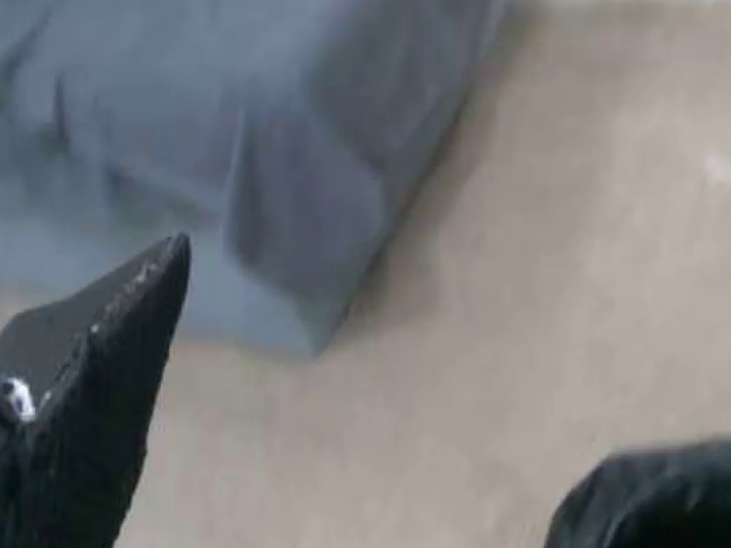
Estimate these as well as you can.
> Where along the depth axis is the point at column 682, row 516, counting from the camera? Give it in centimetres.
29.4cm
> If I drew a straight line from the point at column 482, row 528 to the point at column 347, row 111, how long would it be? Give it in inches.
13.2in
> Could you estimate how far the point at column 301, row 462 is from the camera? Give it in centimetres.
70.6cm
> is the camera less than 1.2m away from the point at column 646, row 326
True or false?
true
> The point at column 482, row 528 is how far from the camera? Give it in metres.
0.594m
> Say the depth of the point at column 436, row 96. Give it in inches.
34.1in
